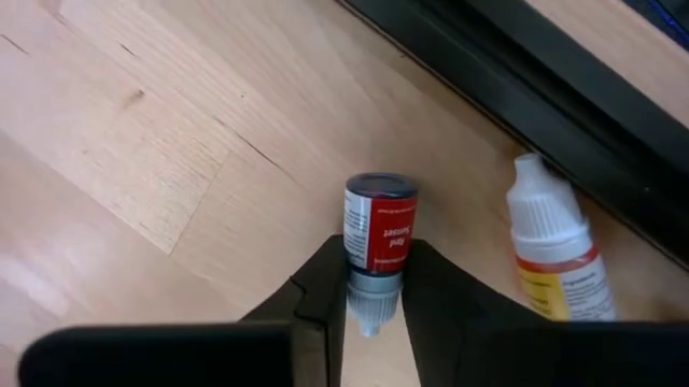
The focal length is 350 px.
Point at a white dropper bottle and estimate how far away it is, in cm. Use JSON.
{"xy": [561, 267], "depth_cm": 7.5}
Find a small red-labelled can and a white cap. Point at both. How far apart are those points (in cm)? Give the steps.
Small red-labelled can: at (381, 194), depth ≈ 7.8 cm
White cap: at (371, 289), depth ≈ 8.5 cm
Gap in the image plane ≈ 2.3 cm
Depth gap = 8.5 - 7.8 = 0.7 cm
Straight-line distance = √(gap in the image plane² + depth gap²) = √(2.3² + 0.7²) = 2.4 cm
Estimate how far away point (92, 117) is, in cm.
10.5
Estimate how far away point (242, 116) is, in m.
0.096
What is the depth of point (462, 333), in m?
0.062
